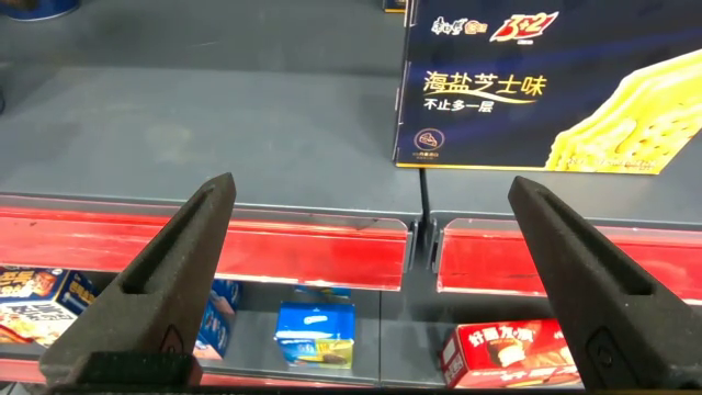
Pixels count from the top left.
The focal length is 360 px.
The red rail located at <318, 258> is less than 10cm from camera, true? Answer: no
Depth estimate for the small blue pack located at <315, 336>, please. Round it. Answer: The camera is separated from the small blue pack located at <315, 336> by 43cm.
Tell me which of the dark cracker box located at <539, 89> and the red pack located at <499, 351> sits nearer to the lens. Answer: Between the dark cracker box located at <539, 89> and the red pack located at <499, 351>, the lens is nearest to the dark cracker box.
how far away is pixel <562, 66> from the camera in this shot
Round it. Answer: Looking through the camera, pixel <562, 66> is about 17cm away.
